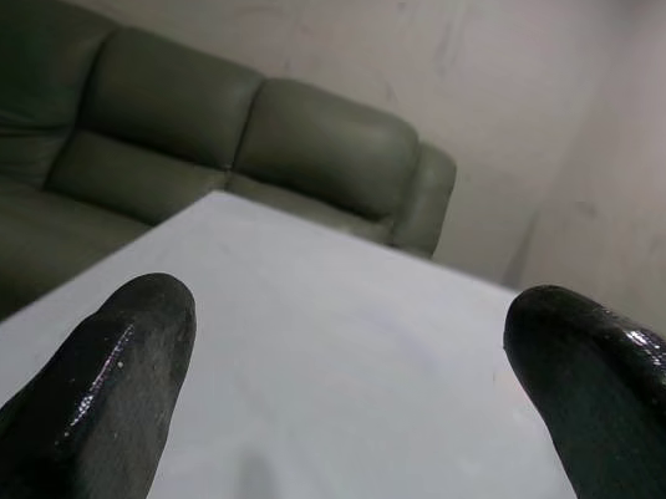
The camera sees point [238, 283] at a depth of 47.4cm.
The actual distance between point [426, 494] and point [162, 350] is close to 24.1cm.
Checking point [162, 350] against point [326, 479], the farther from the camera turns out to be point [326, 479].
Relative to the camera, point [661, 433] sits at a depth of 6.3cm.
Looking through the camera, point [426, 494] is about 27.6cm away.
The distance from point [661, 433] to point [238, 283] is 43.0cm.
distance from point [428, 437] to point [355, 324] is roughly 16.2cm
